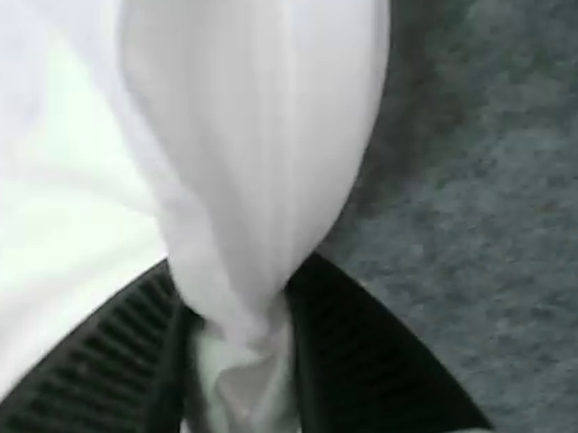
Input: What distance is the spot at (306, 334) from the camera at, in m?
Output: Looks like 0.103 metres.
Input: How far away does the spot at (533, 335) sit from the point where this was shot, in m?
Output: About 0.184 metres.
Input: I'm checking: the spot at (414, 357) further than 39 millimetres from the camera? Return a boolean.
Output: true
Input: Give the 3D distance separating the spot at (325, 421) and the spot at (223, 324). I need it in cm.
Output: I get 3.1 centimetres.
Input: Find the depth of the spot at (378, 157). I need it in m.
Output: Roughly 0.149 metres from the viewpoint.
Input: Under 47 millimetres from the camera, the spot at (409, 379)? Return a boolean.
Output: false
